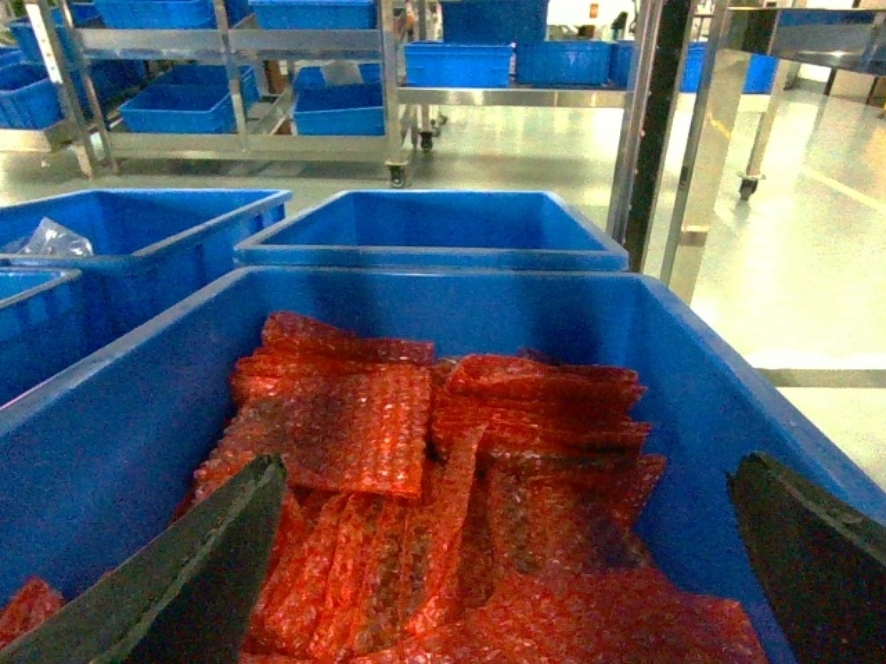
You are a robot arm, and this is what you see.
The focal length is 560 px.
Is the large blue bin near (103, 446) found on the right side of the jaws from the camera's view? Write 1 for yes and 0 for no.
0
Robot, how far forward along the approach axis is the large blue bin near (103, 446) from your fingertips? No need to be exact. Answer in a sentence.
The axial distance from the jaws to the large blue bin near (103, 446) is 5 in.
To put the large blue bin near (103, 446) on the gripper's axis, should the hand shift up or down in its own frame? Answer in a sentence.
To aim directly at the large blue bin near (103, 446), the end effector must shift, in its own frame, down.
